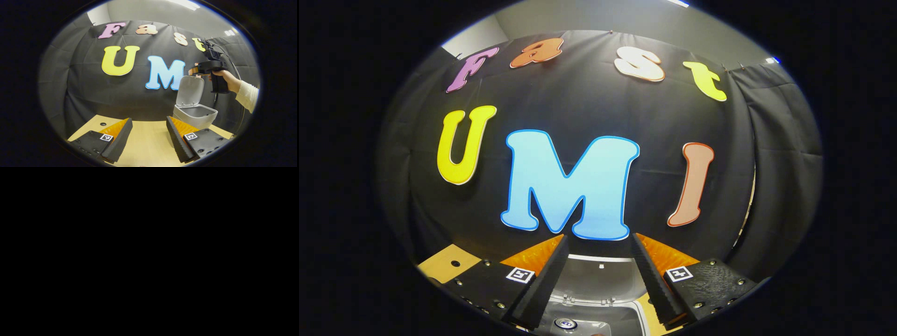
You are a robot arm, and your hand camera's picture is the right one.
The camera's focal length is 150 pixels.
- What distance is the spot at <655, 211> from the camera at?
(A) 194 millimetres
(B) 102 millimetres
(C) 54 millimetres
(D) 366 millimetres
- (D) 366 millimetres
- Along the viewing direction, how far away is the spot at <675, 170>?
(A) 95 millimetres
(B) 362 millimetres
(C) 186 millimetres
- (B) 362 millimetres
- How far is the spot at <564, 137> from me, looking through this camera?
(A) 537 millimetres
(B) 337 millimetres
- (B) 337 millimetres
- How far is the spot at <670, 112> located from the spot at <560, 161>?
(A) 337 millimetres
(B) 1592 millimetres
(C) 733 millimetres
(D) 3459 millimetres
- (A) 337 millimetres
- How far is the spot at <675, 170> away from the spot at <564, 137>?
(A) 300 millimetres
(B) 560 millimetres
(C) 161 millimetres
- (A) 300 millimetres
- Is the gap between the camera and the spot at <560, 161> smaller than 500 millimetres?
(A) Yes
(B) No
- (A) Yes
